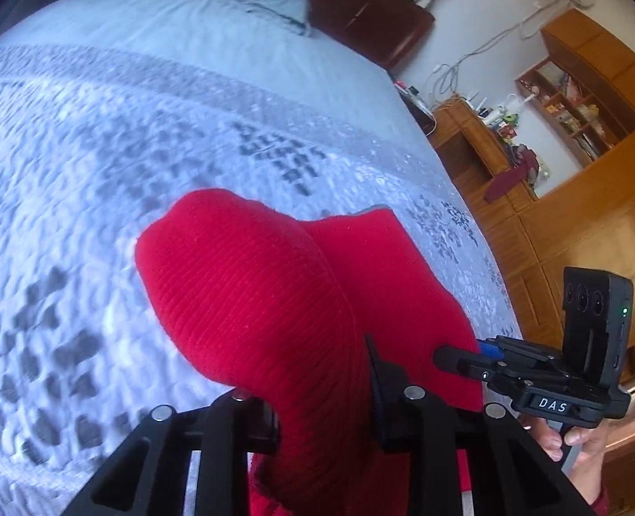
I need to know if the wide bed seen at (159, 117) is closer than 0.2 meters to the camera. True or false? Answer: False.
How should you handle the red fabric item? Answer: Grip it gently and avoid stretching it.
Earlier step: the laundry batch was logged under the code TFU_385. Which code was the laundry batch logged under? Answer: The laundry batch was logged under TFU_385.
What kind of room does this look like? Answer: A bedroom
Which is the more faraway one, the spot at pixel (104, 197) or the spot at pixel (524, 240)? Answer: It would be the spot at pixel (524, 240).
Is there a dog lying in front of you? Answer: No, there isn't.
